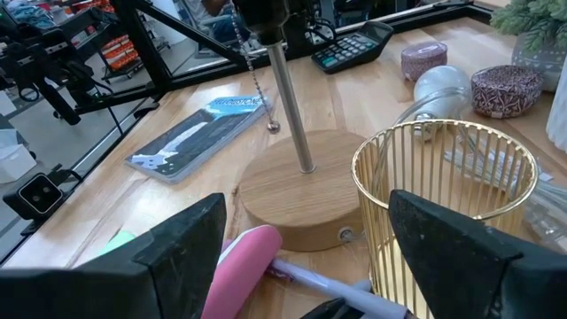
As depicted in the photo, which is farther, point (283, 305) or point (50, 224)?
point (50, 224)

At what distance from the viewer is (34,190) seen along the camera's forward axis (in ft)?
1.236

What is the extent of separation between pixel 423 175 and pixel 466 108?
0.190 meters

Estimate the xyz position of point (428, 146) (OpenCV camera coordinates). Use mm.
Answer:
(91, -7, 179)

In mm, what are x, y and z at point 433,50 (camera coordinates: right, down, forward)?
(209, -149, 395)

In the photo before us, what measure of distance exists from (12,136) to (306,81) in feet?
11.315

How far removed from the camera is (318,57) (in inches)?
23.11

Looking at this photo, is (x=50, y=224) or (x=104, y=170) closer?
(x=50, y=224)

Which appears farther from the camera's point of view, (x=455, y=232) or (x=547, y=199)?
(x=547, y=199)

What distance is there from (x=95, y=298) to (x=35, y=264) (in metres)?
0.384

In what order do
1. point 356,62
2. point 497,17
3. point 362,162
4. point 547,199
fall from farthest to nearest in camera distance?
point 356,62
point 497,17
point 547,199
point 362,162

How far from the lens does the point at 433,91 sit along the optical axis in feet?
0.997

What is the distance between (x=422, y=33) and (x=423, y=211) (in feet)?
2.011

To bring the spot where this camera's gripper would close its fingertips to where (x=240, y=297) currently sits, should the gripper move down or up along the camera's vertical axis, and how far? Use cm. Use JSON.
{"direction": "down", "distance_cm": 7.3}

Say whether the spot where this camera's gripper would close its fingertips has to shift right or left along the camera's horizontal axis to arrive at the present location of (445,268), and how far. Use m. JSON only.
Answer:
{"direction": "right", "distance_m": 0.033}

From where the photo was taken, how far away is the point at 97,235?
0.330 m

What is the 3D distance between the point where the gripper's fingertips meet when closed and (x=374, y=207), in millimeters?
47

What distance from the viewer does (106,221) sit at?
13.62 inches

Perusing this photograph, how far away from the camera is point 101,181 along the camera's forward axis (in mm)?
433

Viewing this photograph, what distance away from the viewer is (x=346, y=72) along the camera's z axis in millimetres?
523

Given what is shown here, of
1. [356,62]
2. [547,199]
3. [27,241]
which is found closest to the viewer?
[547,199]

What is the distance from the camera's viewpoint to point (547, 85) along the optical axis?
299mm

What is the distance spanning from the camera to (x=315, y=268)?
224 mm

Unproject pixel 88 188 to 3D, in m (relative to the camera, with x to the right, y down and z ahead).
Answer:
(-0.292, 0.045, 0.426)

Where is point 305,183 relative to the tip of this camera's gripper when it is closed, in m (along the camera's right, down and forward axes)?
(0.010, 0.004, 0.151)

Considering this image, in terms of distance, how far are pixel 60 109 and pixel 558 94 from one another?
3.038 ft

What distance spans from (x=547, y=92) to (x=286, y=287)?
34.9cm
